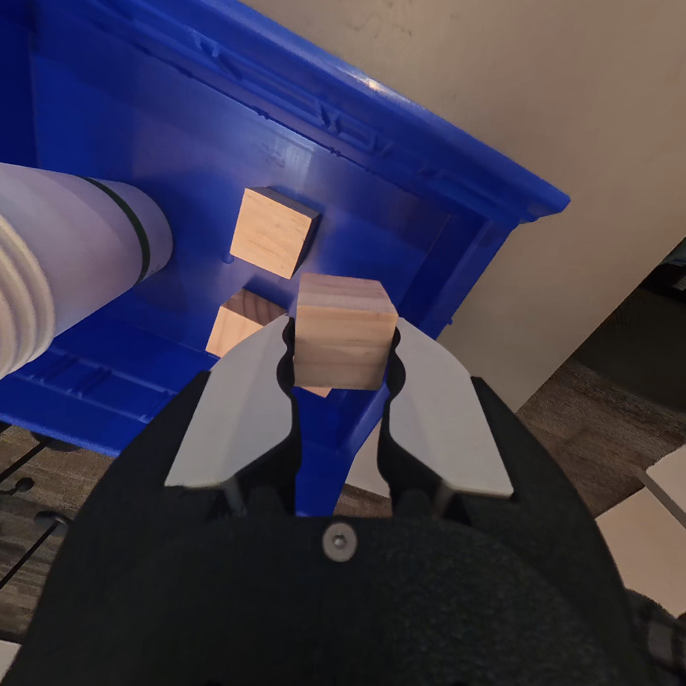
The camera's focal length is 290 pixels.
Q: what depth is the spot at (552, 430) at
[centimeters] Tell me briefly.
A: About 124cm.
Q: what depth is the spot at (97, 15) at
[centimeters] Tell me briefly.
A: About 14cm.
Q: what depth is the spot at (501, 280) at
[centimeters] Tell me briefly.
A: About 21cm.
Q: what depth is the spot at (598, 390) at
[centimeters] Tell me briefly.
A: About 113cm.
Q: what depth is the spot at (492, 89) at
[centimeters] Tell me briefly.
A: About 16cm.
